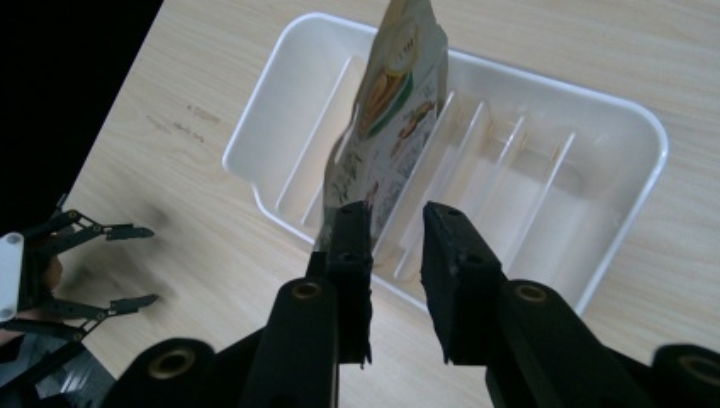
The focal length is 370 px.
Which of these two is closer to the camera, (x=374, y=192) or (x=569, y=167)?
(x=374, y=192)

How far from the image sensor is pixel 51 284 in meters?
0.347

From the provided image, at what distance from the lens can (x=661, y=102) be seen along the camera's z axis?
9.66 inches

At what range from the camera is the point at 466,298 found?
7.2 centimetres

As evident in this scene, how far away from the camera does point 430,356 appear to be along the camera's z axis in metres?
0.275

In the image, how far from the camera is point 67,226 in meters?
0.338

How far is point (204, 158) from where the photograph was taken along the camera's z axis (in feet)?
1.247

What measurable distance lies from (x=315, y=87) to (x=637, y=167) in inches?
8.58

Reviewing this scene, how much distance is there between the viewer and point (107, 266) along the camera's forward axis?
1.350 ft

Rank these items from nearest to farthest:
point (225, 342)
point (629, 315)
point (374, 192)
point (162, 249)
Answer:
point (374, 192) → point (629, 315) → point (225, 342) → point (162, 249)

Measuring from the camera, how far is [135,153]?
1.371ft

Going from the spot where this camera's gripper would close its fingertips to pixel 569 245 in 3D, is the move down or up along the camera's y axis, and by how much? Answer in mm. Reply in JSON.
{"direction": "down", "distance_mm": 22}

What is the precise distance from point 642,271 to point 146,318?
0.434 m

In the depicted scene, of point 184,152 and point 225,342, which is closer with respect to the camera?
point 225,342

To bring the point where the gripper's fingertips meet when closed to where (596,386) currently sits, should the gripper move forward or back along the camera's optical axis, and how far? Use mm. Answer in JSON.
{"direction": "back", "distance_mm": 65}

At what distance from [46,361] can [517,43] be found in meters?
1.514

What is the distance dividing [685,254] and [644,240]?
2.2cm

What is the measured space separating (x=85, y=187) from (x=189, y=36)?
220mm

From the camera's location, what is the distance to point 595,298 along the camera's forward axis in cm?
24.3

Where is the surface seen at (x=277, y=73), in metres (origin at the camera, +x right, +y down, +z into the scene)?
(-0.058, -0.091, 0.259)

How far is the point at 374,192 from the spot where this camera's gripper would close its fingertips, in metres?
0.093

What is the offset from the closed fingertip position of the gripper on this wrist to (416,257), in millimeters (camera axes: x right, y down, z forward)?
(36, 35, 174)

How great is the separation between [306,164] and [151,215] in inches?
8.87

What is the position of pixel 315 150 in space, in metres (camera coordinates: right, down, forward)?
(-0.033, -0.040, 0.276)

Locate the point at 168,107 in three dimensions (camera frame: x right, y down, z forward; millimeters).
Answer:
(-212, -106, 409)

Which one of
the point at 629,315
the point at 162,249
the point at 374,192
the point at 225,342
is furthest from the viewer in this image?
the point at 162,249

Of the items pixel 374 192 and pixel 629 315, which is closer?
pixel 374 192
